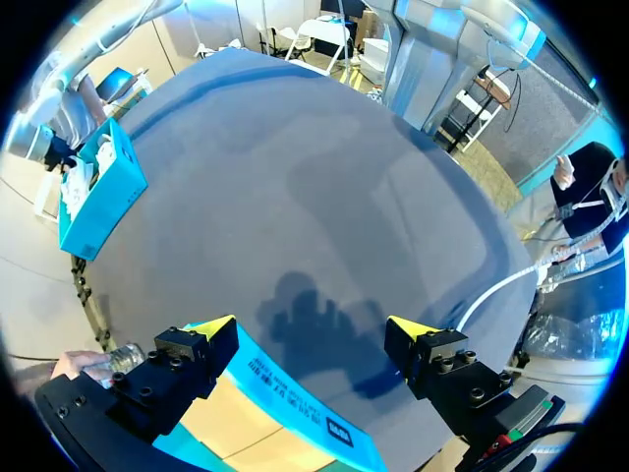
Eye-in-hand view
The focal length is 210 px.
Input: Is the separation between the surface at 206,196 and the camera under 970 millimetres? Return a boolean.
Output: True
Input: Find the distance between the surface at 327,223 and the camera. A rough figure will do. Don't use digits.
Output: Three hundred eighty-four millimetres.
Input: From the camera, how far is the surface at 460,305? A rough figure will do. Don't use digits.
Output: Three hundred forty-one millimetres.
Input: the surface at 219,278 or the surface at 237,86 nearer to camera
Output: The surface at 219,278.
